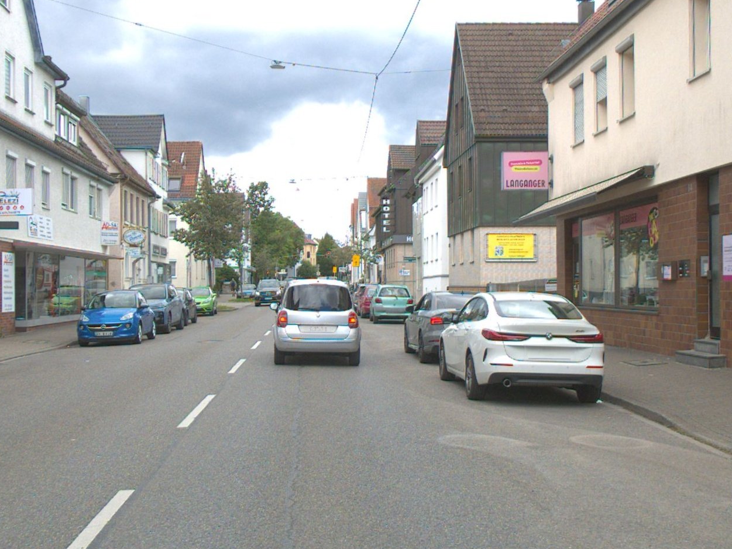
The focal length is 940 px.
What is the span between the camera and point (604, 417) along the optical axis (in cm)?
1142

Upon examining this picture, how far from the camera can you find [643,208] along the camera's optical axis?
1977 cm

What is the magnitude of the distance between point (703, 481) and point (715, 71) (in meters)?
9.63

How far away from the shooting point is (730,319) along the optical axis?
15440 millimetres

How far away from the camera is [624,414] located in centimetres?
1174

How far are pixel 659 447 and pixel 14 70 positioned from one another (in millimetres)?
25166

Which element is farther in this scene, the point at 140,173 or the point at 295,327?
the point at 140,173

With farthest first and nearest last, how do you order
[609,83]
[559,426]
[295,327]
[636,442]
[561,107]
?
[561,107] > [609,83] > [295,327] > [559,426] > [636,442]

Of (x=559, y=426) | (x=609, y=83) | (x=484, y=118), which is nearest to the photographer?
(x=559, y=426)

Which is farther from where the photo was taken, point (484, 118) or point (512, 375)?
point (484, 118)

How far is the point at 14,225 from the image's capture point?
25816mm

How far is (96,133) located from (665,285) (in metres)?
38.7

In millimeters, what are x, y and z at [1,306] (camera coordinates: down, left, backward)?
(883, 10665, -27292)

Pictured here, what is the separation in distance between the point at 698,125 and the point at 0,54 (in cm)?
2023

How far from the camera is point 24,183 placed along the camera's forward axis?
97.2 feet

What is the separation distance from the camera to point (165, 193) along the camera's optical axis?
59.3 meters

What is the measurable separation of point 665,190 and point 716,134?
277cm

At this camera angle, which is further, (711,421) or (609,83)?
(609,83)

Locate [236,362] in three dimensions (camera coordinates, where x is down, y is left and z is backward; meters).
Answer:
(1.64, 2.53, -18.35)

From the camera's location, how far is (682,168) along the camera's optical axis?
1706cm

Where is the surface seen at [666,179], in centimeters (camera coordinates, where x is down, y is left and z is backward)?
(-168, -559, -1780)

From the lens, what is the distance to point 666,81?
58.3ft

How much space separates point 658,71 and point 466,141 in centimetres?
2218
